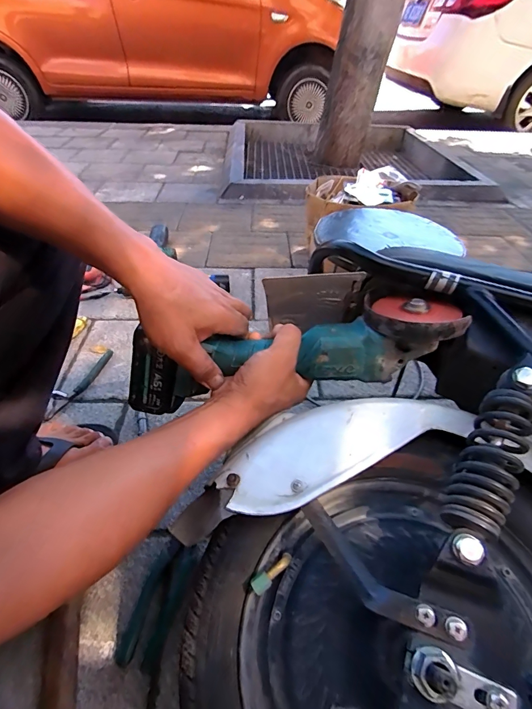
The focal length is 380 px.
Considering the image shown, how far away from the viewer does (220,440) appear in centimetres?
34.6

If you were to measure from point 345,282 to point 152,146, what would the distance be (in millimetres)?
2002

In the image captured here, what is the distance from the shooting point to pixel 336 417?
0.376 meters

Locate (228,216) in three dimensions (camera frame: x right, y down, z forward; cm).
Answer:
(-13.5, -49.3, 134.4)

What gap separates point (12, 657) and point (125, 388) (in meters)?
0.412

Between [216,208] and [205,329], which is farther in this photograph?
[216,208]

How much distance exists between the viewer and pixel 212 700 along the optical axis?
29.1cm

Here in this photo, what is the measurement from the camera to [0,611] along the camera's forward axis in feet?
0.684

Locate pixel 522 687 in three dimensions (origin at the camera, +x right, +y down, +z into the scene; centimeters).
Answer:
(15.9, 20.7, 23.4)

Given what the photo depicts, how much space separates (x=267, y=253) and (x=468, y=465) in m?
0.919

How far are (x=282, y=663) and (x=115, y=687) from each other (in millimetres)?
235

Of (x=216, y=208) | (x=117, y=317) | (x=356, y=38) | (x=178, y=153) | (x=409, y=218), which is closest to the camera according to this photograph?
(x=409, y=218)

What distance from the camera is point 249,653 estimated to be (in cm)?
31.1

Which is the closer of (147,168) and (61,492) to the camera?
(61,492)

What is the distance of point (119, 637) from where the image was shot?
43.7cm

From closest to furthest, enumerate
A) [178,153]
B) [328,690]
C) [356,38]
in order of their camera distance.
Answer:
1. [328,690]
2. [356,38]
3. [178,153]

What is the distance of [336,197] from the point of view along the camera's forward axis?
0.981 meters

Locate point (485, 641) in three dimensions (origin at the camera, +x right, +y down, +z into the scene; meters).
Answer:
(0.144, 0.188, 0.247)

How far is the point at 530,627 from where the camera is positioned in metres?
0.289

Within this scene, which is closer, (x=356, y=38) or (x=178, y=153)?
(x=356, y=38)

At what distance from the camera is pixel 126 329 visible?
867 millimetres

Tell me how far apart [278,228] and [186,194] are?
47.7 cm

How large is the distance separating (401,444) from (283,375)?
5.19 inches
